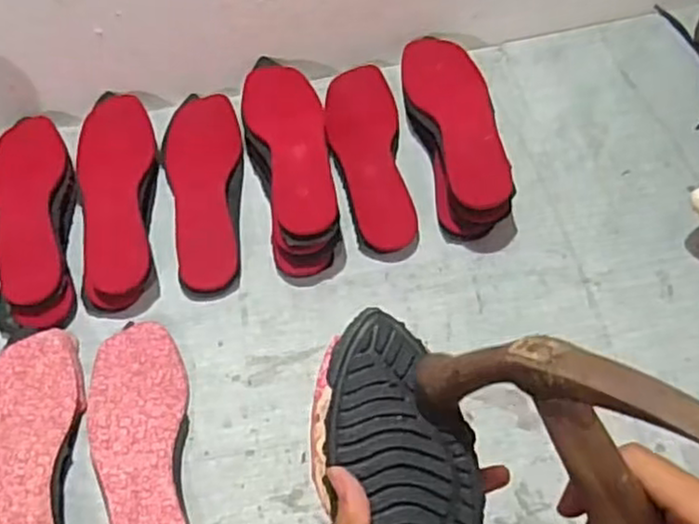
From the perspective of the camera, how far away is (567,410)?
0.973ft

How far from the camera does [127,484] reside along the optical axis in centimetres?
59.7

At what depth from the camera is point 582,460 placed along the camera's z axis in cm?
30.0

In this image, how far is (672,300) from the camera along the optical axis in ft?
2.125

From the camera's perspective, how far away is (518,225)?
27.80 inches

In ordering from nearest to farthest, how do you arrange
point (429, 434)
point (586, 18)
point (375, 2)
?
point (429, 434), point (375, 2), point (586, 18)

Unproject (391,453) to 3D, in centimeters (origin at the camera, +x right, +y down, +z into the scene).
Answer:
(2.3, 10.2, 39.0)

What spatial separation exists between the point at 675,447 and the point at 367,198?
1.131 feet

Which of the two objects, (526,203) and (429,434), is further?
(526,203)

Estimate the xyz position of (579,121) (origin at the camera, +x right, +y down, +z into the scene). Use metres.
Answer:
(0.247, -0.151, 0.763)

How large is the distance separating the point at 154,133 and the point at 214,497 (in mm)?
386

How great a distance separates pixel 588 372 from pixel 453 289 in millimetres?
406

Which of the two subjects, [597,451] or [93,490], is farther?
[93,490]

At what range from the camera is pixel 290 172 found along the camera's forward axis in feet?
2.203

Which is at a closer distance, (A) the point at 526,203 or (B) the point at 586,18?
(A) the point at 526,203

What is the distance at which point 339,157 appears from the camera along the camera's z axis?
733 millimetres

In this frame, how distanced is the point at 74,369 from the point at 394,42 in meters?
0.469

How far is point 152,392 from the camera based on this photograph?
637 mm

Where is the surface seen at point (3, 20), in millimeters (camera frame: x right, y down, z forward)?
(-338, -236, 694)

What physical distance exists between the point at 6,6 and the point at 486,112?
476 mm

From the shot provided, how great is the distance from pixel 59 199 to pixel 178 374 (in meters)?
0.234

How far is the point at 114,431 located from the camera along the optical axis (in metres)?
0.622

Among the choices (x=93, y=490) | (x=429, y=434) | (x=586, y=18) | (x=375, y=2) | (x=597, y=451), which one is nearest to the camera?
(x=597, y=451)
